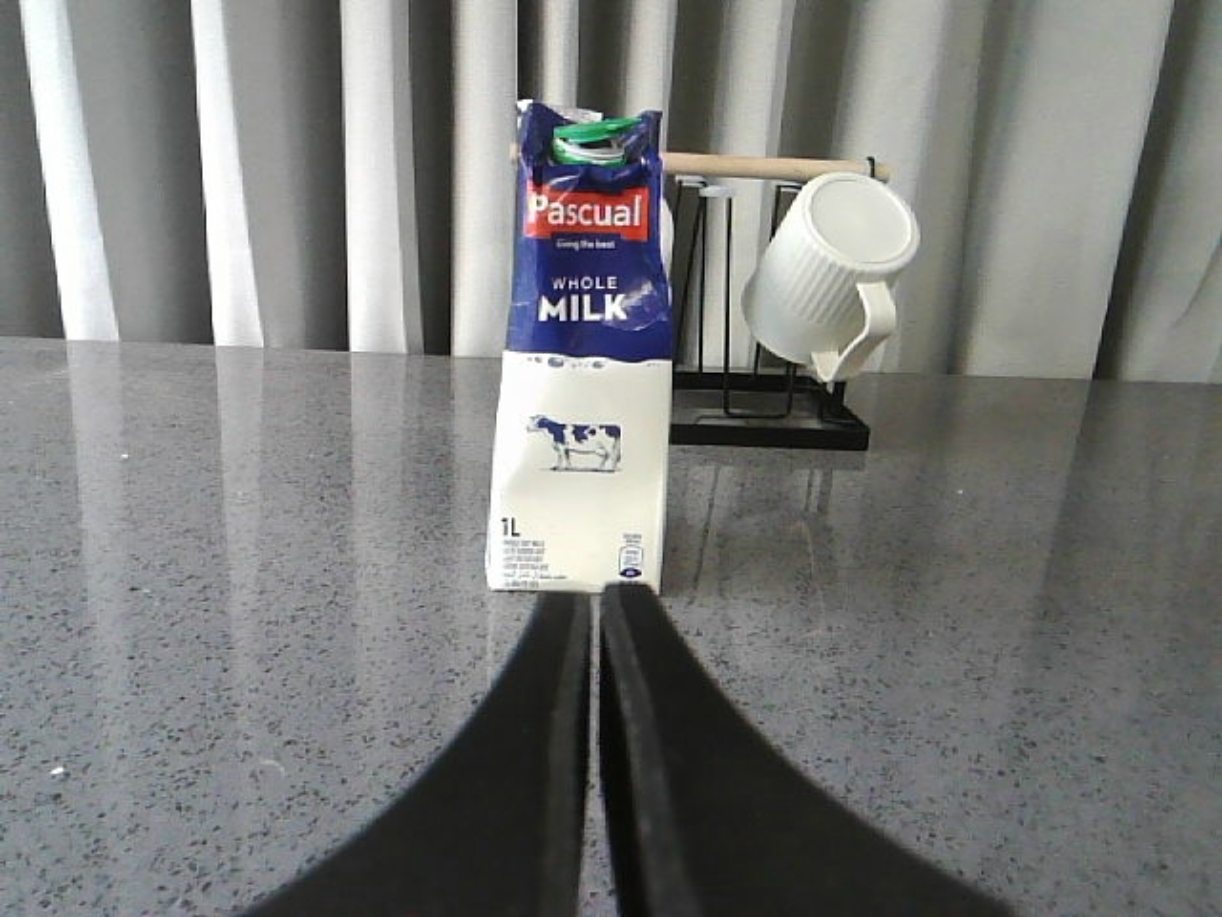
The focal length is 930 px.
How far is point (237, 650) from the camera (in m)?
0.351
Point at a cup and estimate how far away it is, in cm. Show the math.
Position in the image: (816, 297)
Endpoints: (789, 359), (887, 188)
Apparent size = √((887 - 789)² + (359 - 188)²) = 197 px
Physical size ≈ 11.7 cm
Distance from the camera = focal length · physical size / apparent size = 930 · 11.7 / 197 = 55.2 cm
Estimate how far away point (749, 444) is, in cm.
60.4
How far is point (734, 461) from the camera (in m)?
0.574
